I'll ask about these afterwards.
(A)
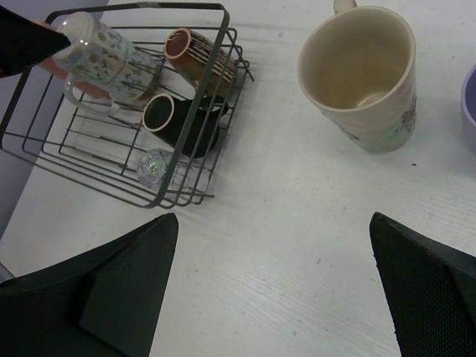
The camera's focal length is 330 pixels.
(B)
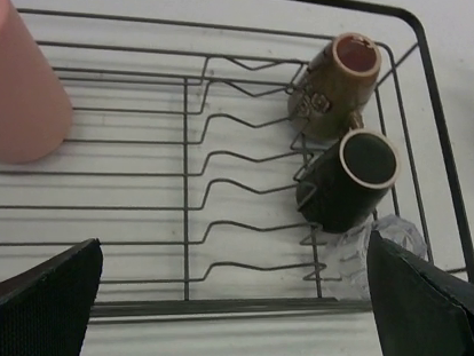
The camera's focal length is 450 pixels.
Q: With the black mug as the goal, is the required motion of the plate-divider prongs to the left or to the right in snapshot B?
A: Right
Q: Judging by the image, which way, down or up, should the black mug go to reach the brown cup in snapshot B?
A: Up
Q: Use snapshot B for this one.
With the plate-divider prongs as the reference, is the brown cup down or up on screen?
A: Up
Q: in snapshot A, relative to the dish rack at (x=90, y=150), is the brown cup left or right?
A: Right
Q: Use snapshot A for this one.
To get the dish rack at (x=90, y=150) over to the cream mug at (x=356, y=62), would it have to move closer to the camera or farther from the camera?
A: Closer
